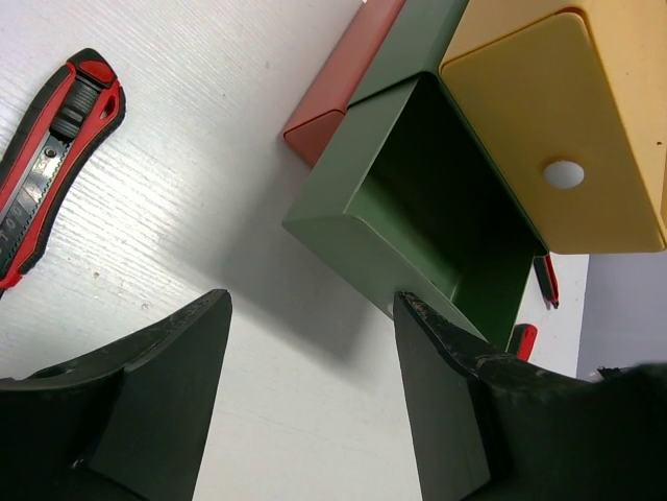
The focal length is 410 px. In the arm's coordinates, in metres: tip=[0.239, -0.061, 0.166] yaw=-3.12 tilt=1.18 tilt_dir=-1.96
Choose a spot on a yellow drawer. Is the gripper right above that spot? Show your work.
Yellow drawer: pixel (557, 80)
Going straight down, the gripper lands at: (150, 301)
Error right in the image: about 0.117 m
Error up in the image: about 0.111 m
Image right, in the arm's axes = (cos(yaw), sin(yaw)) = (cos(-3.12), sin(-3.12)) = (-1.000, -0.022)
Image up, in the arm's axes = (-sin(yaw), cos(yaw)) = (0.022, -1.000)
Move = error right * image right + error up * image up = 0.117 * (-1.000, -0.022) + 0.111 * (0.022, -1.000) = (-0.115, -0.114) m
New position = tip + move = (0.239, -0.061) + (-0.115, -0.114) = (0.124, -0.175) m
Distance to move = sqrt((-0.115)^2 + (-0.114)^2) = 0.162 m
Lined up (within 0.02 m)? 0.162 >= 0.02, so no
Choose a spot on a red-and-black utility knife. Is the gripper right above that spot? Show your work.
Red-and-black utility knife: pixel (77, 109)
Going straight down, the gripper lands at: (150, 301)
Error right in the image: about -0.054 m
Error up in the image: about 0.104 m
Image right, in the arm's axes = (cos(yaw), sin(yaw)) = (cos(-3.12), sin(-3.12)) = (-1.000, -0.022)
Image up, in the arm's axes = (-sin(yaw), cos(yaw)) = (0.022, -1.000)
Move = error right * image right + error up * image up = -0.054 * (-1.000, -0.022) + 0.104 * (0.022, -1.000) = (0.056, -0.103) m
New position = tip + move = (0.239, -0.061) + (0.056, -0.103) = (0.295, -0.164) m
Distance to move = sqrt(0.056^2 + (-0.103)^2) = 0.117 m
Lined up (within 0.02 m)? 0.117 >= 0.02, so no
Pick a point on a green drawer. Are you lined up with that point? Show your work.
Green drawer: pixel (403, 208)
Going straight down, the gripper lands at: (150, 301)
Error right in the image: about 0.156 m
Error up in the image: about 0.073 m
Image right, in the arm's axes = (cos(yaw), sin(yaw)) = (cos(-3.12), sin(-3.12)) = (-1.000, -0.022)
Image up, in the arm's axes = (-sin(yaw), cos(yaw)) = (0.022, -1.000)
Move = error right * image right + error up * image up = 0.156 * (-1.000, -0.022) + 0.073 * (0.022, -1.000) = (-0.154, -0.076) m
New position = tip + move = (0.239, -0.061) + (-0.154, -0.076) = (0.085, -0.137) m
Distance to move = sqrt((-0.154)^2 + (-0.076)^2) = 0.172 m
Lined up (within 0.02 m)? 0.172 >= 0.02, so no
